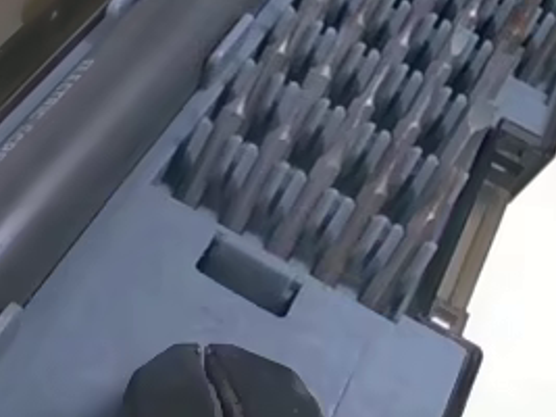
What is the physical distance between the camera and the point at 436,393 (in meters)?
0.116

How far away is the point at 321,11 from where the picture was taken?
6.19 inches

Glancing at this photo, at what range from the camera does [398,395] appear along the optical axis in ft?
0.374

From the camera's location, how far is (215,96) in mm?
136

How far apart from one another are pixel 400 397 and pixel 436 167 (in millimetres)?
43

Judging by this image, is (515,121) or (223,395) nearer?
(223,395)

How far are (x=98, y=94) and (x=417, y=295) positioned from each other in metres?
0.056

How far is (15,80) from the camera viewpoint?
0.134 meters

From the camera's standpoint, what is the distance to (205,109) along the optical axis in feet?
0.438

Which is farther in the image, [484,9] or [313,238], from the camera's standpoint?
[484,9]

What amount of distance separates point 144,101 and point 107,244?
24 millimetres

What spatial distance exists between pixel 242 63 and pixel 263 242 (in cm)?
3.4

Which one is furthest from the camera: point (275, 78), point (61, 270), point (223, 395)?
point (275, 78)

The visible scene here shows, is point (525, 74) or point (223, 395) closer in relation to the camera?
point (223, 395)

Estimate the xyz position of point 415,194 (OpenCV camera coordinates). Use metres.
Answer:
(0.021, -0.002, 0.137)

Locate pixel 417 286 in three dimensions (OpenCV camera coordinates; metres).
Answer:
(0.020, 0.012, 0.127)

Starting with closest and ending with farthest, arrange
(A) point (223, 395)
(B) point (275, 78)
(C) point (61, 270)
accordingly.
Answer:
(A) point (223, 395)
(C) point (61, 270)
(B) point (275, 78)

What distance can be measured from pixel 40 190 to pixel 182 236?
0.075 ft

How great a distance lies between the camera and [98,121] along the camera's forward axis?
0.117 meters

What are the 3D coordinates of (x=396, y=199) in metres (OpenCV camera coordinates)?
(0.018, -0.001, 0.136)

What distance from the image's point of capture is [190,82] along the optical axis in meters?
0.135

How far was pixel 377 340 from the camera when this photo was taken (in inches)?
4.68

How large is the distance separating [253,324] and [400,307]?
23 mm
